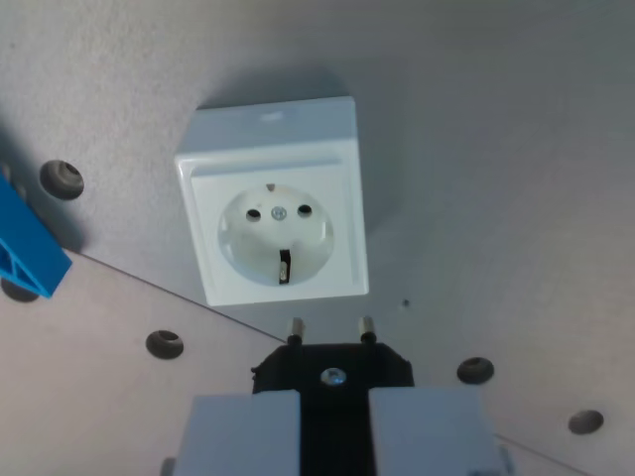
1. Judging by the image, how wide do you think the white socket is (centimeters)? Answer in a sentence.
The physical width of the white socket comes out to 5.9 cm.
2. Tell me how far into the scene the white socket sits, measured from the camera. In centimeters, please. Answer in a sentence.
Measured from the camera, the white socket is 19.7 cm away.
